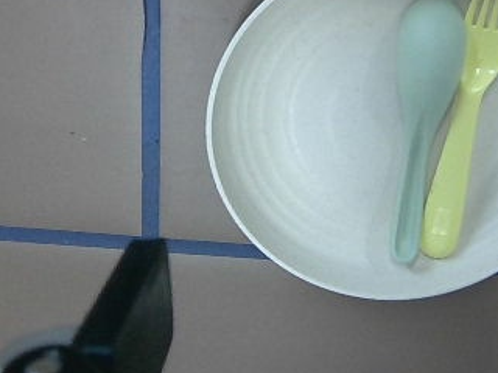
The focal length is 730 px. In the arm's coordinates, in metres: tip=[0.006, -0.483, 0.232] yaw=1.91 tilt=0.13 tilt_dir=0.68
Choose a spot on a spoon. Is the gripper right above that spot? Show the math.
Spoon: pixel (431, 31)
Going straight down, the gripper lands at: (345, 8)
Error right in the image: about 0.045 m
Error up in the image: about -0.012 m
Image right, in the arm's axes = (cos(yaw), sin(yaw)) = (cos(1.91), sin(1.91)) = (-0.333, 0.943)
Image up, in the arm's axes = (-sin(yaw), cos(yaw)) = (-0.943, -0.333)
Move = error right * image right + error up * image up = 0.045 * (-0.333, 0.943) + (-0.012) * (-0.943, -0.333) = (-0.004, 0.046) m
Goal = tip + move = (0.006, -0.483) + (-0.004, 0.046) = (0.002, -0.437) m
Length of the move = sqrt((-0.004)^2 + 0.046^2) = 0.046 m
Lined up (within 0.02 m)? 0.046 >= 0.02, so no
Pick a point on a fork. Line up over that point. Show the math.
Fork: pixel (489, 11)
Going straight down, the gripper lands at: (345, 8)
Error right in the image: about 0.072 m
Error up in the image: about 0.000 m
Image right, in the arm's axes = (cos(yaw), sin(yaw)) = (cos(1.91), sin(1.91)) = (-0.333, 0.943)
Image up, in the arm's axes = (-sin(yaw), cos(yaw)) = (-0.943, -0.333)
Move = error right * image right + error up * image up = 0.072 * (-0.333, 0.943) + 0.000 * (-0.943, -0.333) = (-0.024, 0.068) m
Goal = tip + move = (0.006, -0.483) + (-0.024, 0.068) = (-0.018, -0.415) m
Length of the move = sqrt((-0.024)^2 + 0.068^2) = 0.072 m
Lined up before moving (within 0.02 m)? 0.072 >= 0.02, so no
